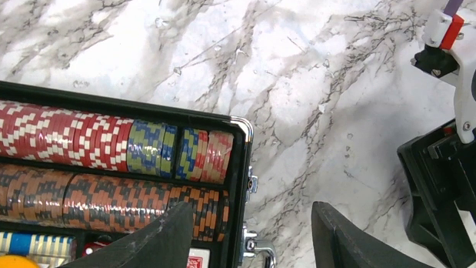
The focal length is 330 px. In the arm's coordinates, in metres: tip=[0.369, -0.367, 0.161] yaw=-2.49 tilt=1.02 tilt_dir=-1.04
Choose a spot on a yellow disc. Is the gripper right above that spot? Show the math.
Yellow disc: pixel (4, 267)
Where the gripper would land: (232, 211)
Offset right in the picture ≈ -0.148 m
Offset up in the picture ≈ -0.036 m
Picture right, in the arm's axes = (cos(yaw), sin(yaw)) = (cos(-2.49), sin(-2.49)) = (-0.795, -0.606)
Picture up, in the arm's axes = (-sin(yaw), cos(yaw)) = (0.606, -0.795)
Move = offset right * picture right + offset up * picture up = -0.148 * (-0.795, -0.606) + (-0.036) * (0.606, -0.795) = (0.096, 0.118) m
Target = tip + move = (0.369, -0.367) + (0.096, 0.118) = (0.465, -0.249) m
Length of the move = sqrt(0.096^2 + 0.118^2) = 0.152 m
Lined up (within 0.02 m)? 0.152 >= 0.02, so no
